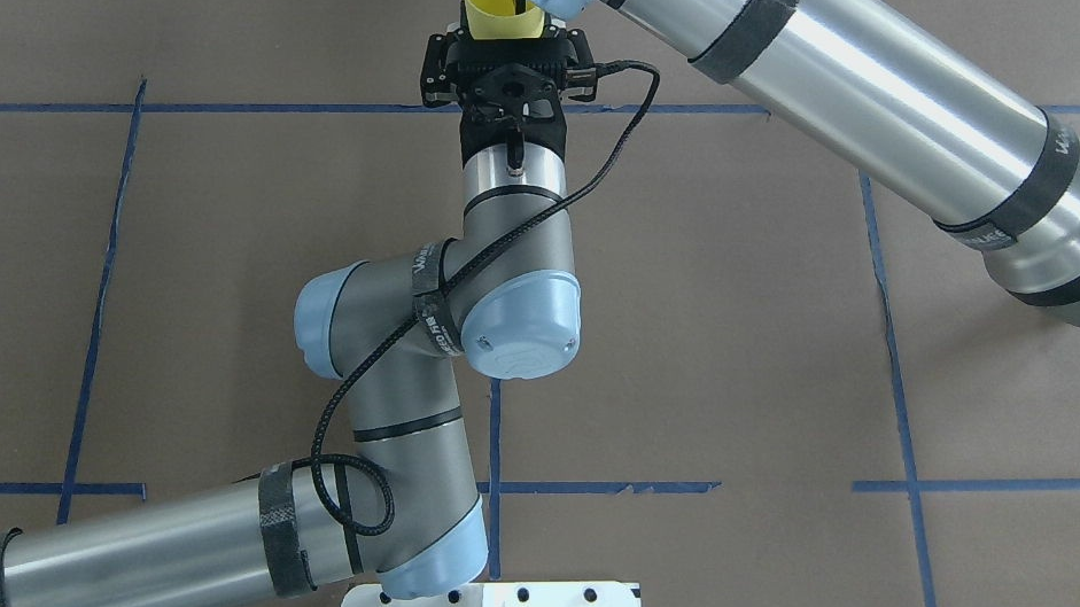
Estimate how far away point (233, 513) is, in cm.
49.8
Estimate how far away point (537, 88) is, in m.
0.531
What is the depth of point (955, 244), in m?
0.846
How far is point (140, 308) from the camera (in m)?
0.816
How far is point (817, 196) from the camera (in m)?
0.862
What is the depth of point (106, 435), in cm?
76.7
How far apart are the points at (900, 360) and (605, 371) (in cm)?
29.4
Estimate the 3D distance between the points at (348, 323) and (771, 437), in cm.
45.6
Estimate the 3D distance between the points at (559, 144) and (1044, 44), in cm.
69.9
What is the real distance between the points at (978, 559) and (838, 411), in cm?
17.2
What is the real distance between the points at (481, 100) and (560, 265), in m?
0.122
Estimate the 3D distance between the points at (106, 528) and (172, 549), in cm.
4.7
